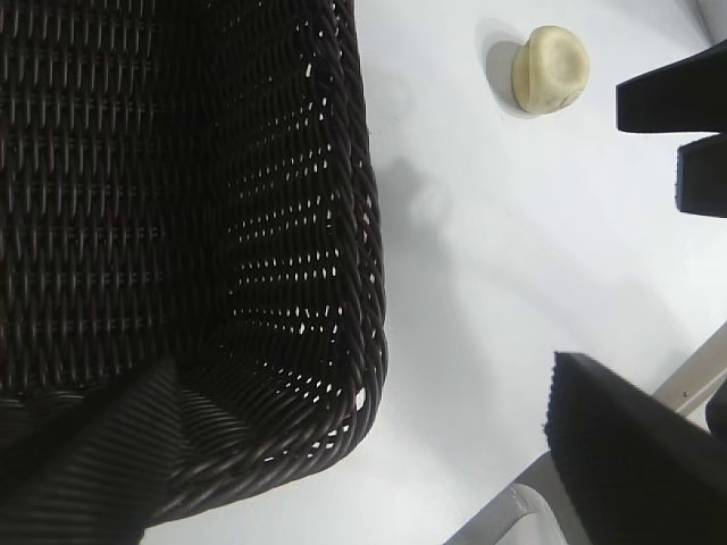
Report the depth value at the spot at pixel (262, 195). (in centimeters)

29.2

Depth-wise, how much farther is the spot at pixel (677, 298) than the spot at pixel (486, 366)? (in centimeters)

15.7

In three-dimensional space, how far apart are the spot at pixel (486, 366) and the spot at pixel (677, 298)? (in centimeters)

27.3

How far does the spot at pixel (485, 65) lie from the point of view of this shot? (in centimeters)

51.4

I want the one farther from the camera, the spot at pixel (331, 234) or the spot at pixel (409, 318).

spot at pixel (409, 318)

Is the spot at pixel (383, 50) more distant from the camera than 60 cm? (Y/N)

N.

